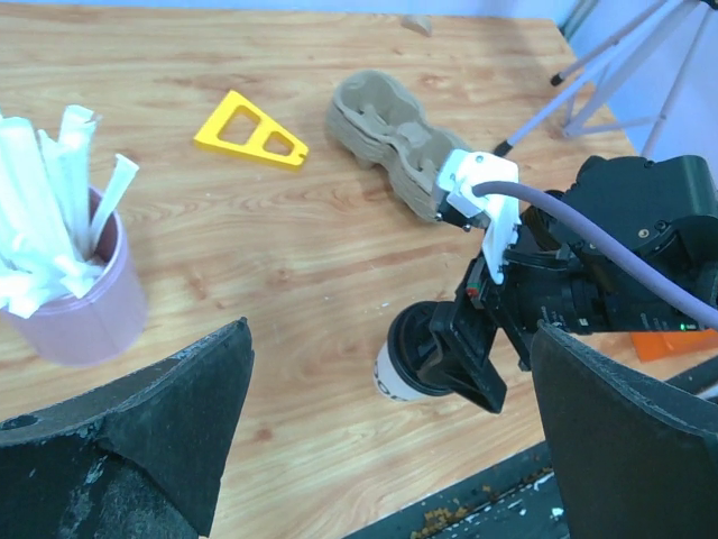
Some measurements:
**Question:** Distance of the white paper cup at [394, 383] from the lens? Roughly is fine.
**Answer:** About 46 centimetres from the camera.

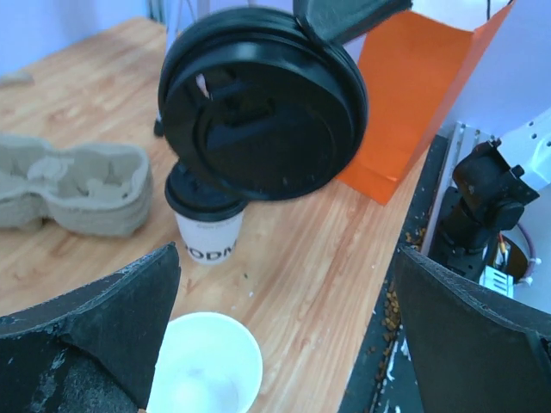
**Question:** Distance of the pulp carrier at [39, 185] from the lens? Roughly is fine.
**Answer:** About 40 centimetres from the camera.

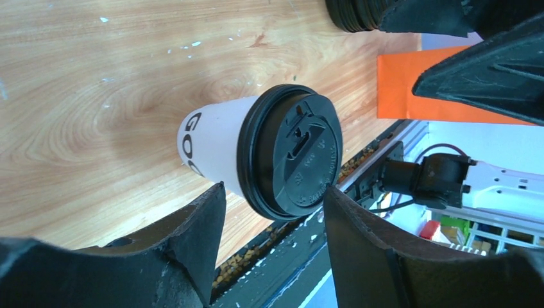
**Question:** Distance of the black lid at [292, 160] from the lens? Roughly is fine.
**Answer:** About 17 centimetres from the camera.

